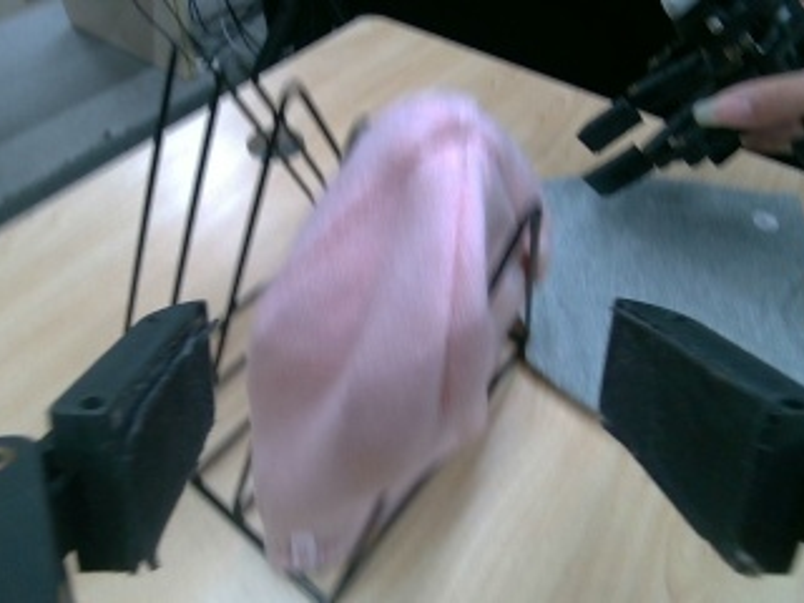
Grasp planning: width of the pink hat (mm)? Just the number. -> 70
